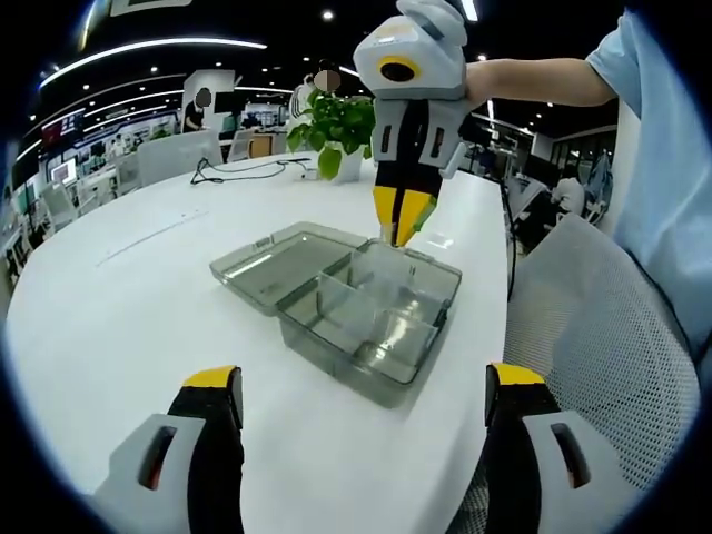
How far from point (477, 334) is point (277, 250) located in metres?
0.256

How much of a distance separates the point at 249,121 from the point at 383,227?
17.219 ft

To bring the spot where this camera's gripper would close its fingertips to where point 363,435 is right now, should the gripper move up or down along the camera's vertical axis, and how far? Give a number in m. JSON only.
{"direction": "down", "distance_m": 0.061}

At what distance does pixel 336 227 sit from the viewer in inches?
16.19

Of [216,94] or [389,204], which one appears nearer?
[389,204]

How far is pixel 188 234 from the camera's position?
333 mm

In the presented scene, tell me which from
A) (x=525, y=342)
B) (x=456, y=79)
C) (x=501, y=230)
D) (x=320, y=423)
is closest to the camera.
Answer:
(x=456, y=79)

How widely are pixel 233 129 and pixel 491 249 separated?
3.911 meters

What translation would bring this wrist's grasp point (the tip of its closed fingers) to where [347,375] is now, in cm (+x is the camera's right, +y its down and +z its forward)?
(-1.5, 3.1, 6.0)

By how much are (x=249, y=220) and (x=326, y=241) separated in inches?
7.52

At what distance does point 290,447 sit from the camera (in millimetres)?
117

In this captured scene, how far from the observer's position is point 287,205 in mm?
481

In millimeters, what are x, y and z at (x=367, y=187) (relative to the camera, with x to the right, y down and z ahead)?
(17, -232, 675)

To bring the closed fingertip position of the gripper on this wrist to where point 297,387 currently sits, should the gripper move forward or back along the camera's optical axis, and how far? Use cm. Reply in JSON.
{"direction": "forward", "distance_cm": 4.4}

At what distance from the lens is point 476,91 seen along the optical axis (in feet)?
0.471

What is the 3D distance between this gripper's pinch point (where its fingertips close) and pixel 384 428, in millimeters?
66

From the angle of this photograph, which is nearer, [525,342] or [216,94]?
[525,342]

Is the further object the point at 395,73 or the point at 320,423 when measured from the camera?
the point at 320,423

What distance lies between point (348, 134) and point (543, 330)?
642 millimetres

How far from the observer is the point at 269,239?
0.288m

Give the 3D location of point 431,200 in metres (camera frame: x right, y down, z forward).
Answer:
(0.051, -0.047, 0.163)

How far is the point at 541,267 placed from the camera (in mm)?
281

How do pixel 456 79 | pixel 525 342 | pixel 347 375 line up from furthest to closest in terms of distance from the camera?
pixel 525 342 → pixel 347 375 → pixel 456 79

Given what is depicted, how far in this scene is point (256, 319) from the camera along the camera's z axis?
0.211 meters

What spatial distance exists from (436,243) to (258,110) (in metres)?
5.283

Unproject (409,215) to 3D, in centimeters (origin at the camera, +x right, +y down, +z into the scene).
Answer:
(3.6, -3.7, 17.1)

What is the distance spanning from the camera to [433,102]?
0.145m
